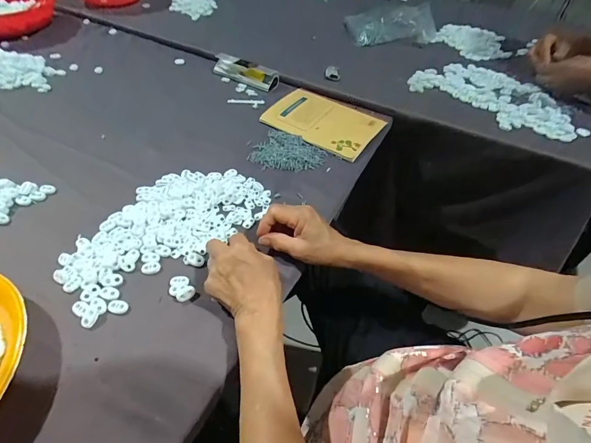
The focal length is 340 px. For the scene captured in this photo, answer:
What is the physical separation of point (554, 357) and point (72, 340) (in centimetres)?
43.9

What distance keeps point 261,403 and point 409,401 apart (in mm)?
123

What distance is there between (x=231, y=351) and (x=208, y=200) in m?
0.228

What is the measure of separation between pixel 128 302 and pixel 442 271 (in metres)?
0.376

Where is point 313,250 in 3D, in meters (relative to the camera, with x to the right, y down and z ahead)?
(0.023, 0.035, 0.416)

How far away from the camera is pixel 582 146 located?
628 millimetres

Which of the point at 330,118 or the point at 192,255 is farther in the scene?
the point at 330,118

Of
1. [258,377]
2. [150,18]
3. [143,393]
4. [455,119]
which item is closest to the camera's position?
[258,377]

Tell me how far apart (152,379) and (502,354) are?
32.1cm

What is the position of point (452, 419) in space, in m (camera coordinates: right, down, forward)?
(0.101, 0.127, 0.216)

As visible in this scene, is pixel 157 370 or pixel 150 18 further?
pixel 150 18

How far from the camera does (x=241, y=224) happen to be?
1.589 feet

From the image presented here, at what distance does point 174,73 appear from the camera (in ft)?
2.565

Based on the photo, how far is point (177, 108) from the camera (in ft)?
2.346

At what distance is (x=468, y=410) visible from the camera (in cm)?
21.9

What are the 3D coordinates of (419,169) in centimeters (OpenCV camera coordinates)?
(24.3, -10.2, 66.3)

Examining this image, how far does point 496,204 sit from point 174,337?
0.683 metres

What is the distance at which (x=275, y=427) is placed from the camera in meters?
0.279

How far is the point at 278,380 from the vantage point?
30.8 centimetres

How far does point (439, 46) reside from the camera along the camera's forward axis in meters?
0.963

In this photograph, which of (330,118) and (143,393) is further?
(330,118)

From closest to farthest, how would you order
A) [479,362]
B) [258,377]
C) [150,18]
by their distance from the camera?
[479,362]
[258,377]
[150,18]

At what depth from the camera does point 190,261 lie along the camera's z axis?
43.1 centimetres
